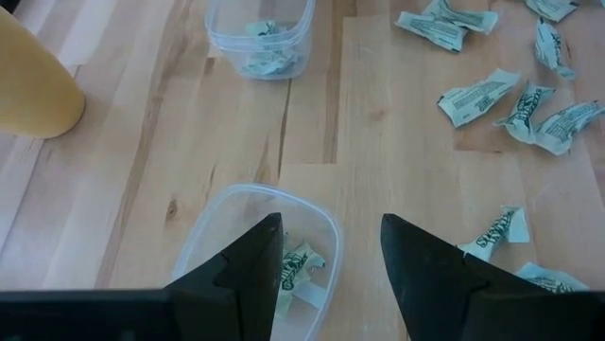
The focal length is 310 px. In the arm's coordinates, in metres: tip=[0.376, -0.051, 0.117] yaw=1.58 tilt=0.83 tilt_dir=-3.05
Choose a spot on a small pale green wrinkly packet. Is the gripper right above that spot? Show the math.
Small pale green wrinkly packet: pixel (536, 94)
Going straight down, the gripper lands at: (337, 276)
Gap right in the picture ~ 0.153 m
Gap up in the picture ~ 0.121 m
Picture right, in the arm's axes = (cos(yaw), sin(yaw)) = (cos(1.58), sin(1.58)) = (-0.009, 1.000)
Picture up, in the arm's axes = (-sin(yaw), cos(yaw)) = (-1.000, -0.009)
Move = gap right * picture right + gap up * picture up = 0.153 * (-0.009, 1.000) + 0.121 * (-1.000, -0.009) = (-0.122, 0.152) m
New position = tip + move = (0.376, -0.051) + (-0.122, 0.152) = (0.254, 0.101) m
Distance to move = sqrt((-0.122)**2 + 0.152**2) = 0.195 m
Lined up (within 0.02 m)? 0.195 >= 0.02, so no
